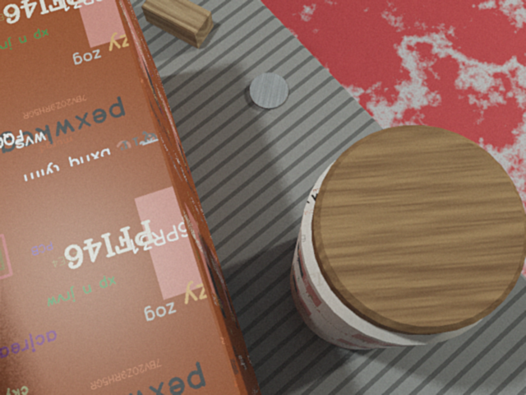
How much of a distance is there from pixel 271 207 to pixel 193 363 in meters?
0.181

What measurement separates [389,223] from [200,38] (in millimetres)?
214

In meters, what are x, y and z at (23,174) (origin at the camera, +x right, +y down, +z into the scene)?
(-0.069, -0.007, 0.171)

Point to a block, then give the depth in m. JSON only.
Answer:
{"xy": [179, 19], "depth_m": 0.344}

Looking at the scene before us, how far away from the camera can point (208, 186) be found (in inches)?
13.23

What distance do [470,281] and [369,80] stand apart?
2.904 feet

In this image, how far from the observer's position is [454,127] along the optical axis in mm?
997

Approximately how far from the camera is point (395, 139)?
18.6cm

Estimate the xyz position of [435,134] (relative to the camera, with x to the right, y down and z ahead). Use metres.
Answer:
(0.054, -0.020, 0.186)

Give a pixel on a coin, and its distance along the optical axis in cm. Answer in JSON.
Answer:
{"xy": [269, 90], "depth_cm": 34.9}

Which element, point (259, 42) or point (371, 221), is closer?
point (371, 221)

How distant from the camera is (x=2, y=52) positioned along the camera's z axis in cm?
18.2

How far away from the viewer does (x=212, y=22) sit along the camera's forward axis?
0.357 meters

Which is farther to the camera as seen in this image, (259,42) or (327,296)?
(259,42)

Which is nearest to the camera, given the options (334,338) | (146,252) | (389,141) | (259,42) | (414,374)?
(146,252)

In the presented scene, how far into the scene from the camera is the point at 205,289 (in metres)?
0.162

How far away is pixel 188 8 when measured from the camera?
0.346 metres

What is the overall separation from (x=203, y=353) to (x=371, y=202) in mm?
67

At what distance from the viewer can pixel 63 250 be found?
6.51 inches
